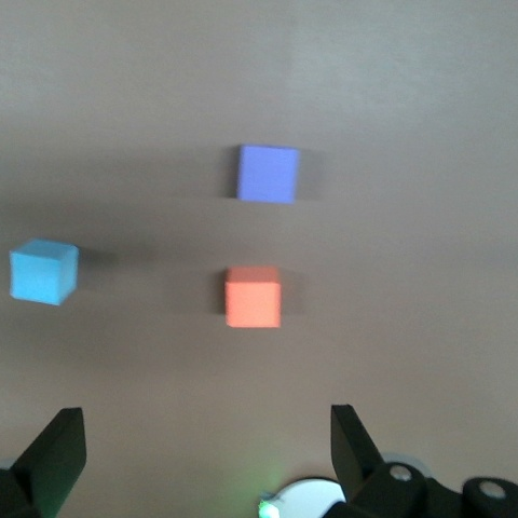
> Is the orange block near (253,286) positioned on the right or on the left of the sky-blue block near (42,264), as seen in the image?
right
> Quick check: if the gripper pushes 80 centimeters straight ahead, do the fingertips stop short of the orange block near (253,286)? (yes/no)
no
